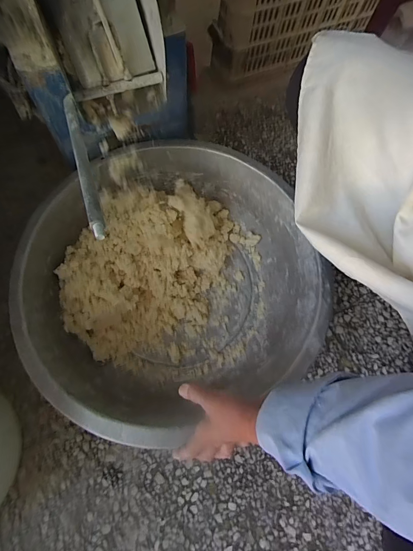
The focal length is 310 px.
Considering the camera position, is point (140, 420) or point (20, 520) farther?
point (20, 520)

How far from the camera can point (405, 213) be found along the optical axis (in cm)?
36.4

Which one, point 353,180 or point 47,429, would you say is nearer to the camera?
point 353,180

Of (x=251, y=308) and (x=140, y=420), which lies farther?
(x=251, y=308)

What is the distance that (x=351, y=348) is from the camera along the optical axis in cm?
64.1

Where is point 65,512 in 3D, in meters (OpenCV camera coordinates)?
(-0.228, 0.377, 0.510)

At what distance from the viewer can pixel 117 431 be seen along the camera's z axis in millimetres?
430

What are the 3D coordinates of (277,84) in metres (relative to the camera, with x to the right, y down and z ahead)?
(0.202, -0.549, 0.852)

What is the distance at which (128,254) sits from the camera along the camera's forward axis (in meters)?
0.566

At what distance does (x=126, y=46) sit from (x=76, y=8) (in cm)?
6.1

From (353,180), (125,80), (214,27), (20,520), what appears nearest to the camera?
(125,80)

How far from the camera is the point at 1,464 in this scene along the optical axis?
1.678 ft

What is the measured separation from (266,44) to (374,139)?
1.870ft

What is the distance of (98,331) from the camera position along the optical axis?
0.582m

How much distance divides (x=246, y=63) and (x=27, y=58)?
588 mm

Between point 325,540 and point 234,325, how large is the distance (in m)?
0.371

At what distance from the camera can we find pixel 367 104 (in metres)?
0.376

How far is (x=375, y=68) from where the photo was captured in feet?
1.199

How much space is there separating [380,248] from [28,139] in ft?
2.766

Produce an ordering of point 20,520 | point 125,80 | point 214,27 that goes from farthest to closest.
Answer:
point 214,27 → point 20,520 → point 125,80

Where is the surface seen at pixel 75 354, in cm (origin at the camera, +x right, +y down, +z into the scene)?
(-22.6, 13.4, 52.9)

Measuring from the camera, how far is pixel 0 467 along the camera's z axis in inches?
20.06

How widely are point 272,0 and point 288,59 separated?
0.184 meters
